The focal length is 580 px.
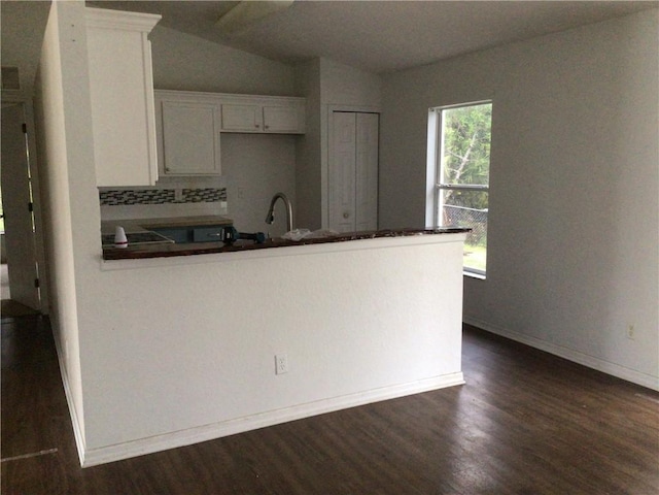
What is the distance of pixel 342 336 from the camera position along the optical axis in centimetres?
333

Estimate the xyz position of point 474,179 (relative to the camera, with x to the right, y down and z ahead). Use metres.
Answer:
(1.23, -0.58, 4.97)

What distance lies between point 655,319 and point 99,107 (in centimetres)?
337

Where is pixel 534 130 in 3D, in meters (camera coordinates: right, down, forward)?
(1.50, -0.85, 4.25)

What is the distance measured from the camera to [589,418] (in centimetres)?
320

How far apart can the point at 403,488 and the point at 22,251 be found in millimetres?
4766

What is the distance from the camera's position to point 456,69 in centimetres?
487

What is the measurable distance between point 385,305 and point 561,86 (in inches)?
79.5

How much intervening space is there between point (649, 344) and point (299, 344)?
2186 millimetres

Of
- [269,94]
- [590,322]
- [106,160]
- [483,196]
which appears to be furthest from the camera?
[269,94]

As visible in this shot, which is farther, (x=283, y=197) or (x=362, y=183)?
(x=362, y=183)

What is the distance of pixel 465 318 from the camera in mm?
5090

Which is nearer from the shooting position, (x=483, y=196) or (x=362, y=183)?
(x=483, y=196)

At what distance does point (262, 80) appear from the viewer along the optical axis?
18.9 feet

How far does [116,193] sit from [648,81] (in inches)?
170

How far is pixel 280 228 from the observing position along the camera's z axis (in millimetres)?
6090

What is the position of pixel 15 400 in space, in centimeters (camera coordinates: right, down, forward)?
(-189, 92, 352)

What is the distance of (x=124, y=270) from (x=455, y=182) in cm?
328

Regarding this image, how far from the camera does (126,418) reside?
2.81 meters

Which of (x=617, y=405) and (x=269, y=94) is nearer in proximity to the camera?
(x=617, y=405)

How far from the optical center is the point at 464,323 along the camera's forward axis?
16.6 ft

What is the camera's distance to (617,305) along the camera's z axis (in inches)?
149

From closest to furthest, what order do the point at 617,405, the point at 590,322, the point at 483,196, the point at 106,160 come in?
the point at 106,160
the point at 617,405
the point at 590,322
the point at 483,196
